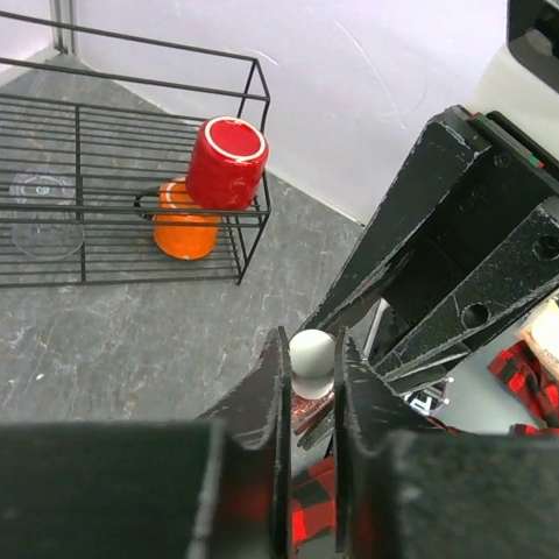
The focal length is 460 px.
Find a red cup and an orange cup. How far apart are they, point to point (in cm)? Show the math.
Red cup: at (231, 150), depth ≈ 51.4 cm
Orange cup: at (184, 241), depth ≈ 63.2 cm
Gap in the image plane ≈ 12.8 cm
Depth gap = 63.2 - 51.4 = 11.8 cm
Straight-line distance = √(gap in the image plane² + depth gap²) = √(12.8² + 11.8²) = 17.4 cm
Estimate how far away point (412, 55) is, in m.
0.669
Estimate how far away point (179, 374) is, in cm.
58.5
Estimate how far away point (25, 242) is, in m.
0.593
